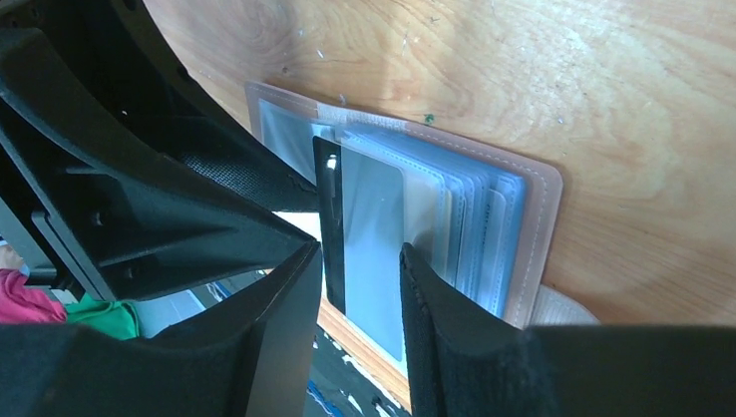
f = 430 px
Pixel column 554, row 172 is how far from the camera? 121 millimetres
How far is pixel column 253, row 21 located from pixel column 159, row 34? 50 millimetres
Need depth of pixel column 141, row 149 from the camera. 138 millimetres
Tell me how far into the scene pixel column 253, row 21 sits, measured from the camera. 201 millimetres
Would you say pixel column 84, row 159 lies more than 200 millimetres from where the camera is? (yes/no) no
